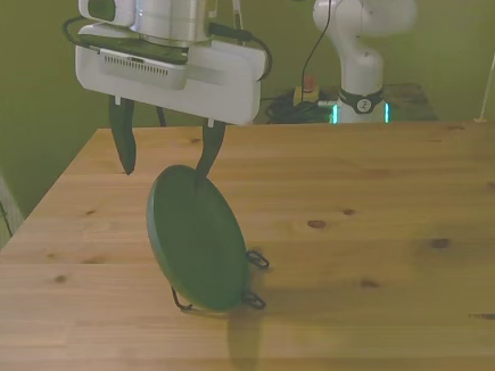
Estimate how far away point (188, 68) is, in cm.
44.9
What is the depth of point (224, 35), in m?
0.439
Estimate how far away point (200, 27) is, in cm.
42.6
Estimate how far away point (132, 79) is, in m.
0.463
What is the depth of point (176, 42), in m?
0.431
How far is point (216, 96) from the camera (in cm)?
45.2
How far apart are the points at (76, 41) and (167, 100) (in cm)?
10.9
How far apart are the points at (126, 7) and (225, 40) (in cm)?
9.6
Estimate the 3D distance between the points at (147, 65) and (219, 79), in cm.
7.7
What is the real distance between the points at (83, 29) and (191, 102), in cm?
12.9
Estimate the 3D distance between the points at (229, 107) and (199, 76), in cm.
4.3
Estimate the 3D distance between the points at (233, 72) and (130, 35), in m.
0.110
